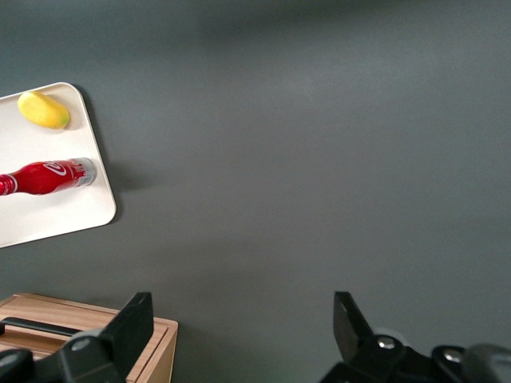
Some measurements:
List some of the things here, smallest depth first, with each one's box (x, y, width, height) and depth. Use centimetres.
- red bottle: [0, 158, 97, 37], 44.8 cm
- wooden box: [0, 294, 178, 89], 49.6 cm
- yellow mango: [18, 91, 51, 38], 51.6 cm
- white tray: [0, 83, 116, 165], 59.2 cm

